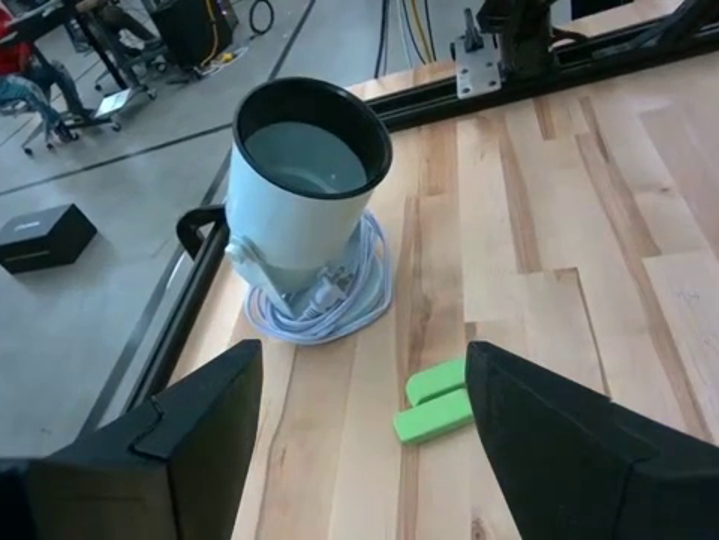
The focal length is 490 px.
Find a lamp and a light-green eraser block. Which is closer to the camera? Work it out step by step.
Lamp: pixel (310, 159), depth ≈ 40.6 cm
Light-green eraser block: pixel (444, 413), depth ≈ 32.4 cm
Comparison: 32.4 < 40.6
Closer: light-green eraser block
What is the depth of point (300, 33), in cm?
403.0
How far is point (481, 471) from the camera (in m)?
0.300
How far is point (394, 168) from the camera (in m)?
0.569
